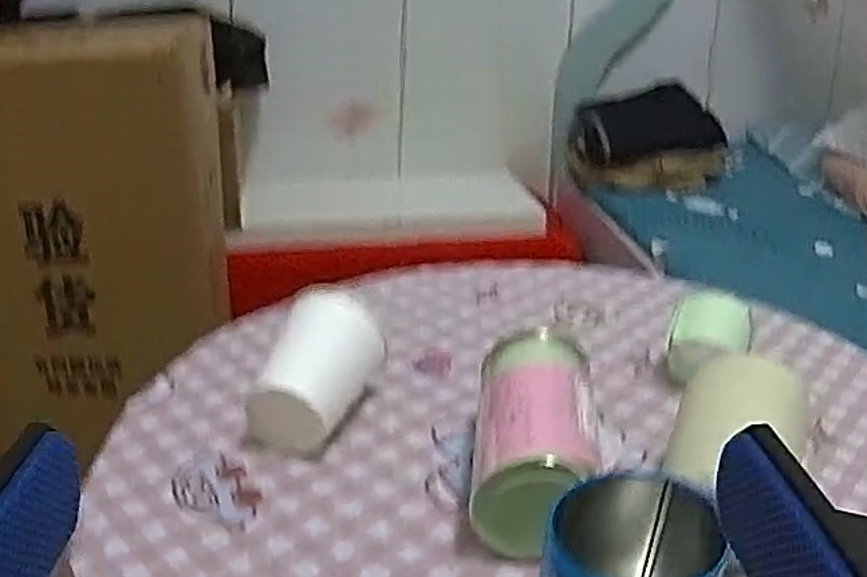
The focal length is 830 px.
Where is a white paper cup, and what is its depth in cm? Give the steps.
Pixel: (332, 351)
Endpoints: (281, 450), (355, 297)
Size in the image = sqrt((355 - 281)^2 + (450 - 297)^2) = 170 px
True size ≈ 10.6 cm
Depth = focal length * true size / size in the image = 830 * 10.6 / 170 = 51.8 cm
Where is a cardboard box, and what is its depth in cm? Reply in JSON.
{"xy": [73, 193], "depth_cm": 112.7}
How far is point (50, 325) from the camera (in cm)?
119.7
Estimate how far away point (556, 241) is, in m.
1.655
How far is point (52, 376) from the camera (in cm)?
122.5
